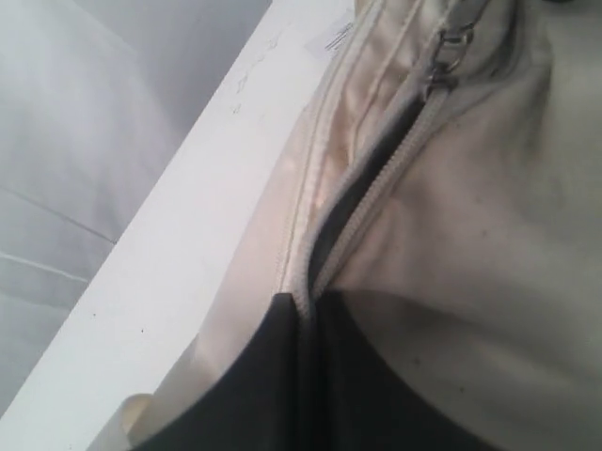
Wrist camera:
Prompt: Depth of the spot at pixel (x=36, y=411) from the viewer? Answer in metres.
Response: 0.354

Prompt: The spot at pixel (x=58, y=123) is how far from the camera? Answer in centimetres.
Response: 40.4

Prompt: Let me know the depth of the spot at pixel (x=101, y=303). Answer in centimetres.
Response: 37.3

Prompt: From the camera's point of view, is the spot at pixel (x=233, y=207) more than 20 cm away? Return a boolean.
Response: true

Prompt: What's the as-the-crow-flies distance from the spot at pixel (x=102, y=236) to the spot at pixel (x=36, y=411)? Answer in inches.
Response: 6.5

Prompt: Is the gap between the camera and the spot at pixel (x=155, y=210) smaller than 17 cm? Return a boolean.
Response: false

